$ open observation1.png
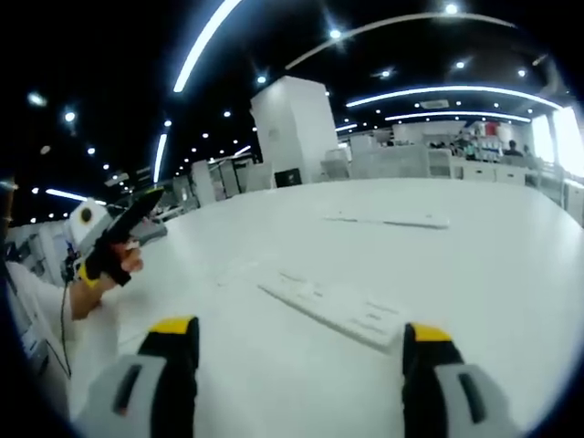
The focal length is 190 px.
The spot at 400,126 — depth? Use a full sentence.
As far as I can tell, the spot at 400,126 is 4.60 metres from the camera.
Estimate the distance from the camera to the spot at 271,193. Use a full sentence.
The spot at 271,193 lies at roughly 1.12 metres from the camera.
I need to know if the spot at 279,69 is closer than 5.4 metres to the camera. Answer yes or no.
Yes
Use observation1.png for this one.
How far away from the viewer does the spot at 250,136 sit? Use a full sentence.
Seen from the camera, the spot at 250,136 lies at a depth of 4.66 metres.
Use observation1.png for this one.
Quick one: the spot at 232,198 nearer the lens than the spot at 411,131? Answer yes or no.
Yes
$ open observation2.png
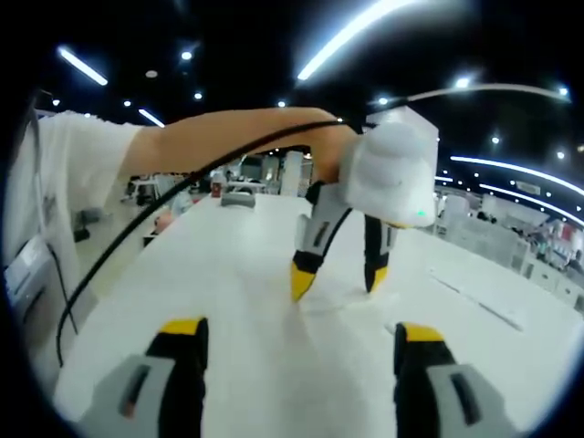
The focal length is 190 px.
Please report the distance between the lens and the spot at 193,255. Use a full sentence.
The spot at 193,255 has a depth from the camera of 0.29 metres.
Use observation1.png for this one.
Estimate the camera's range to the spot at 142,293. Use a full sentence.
Measured from the camera, the spot at 142,293 is 0.24 metres away.
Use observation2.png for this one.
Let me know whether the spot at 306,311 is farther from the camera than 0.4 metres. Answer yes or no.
No
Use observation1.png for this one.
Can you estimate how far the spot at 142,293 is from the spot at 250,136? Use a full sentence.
A straight line from the spot at 250,136 to the spot at 142,293 would be 5.34 metres long.
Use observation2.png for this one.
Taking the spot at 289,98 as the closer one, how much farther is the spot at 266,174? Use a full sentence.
How much farther the spot at 266,174 is than the spot at 289,98 from the camera: 2.36 metres.
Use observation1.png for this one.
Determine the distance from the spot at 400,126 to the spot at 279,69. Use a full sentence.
The distance of the spot at 400,126 from the spot at 279,69 is about 4.15 metres.
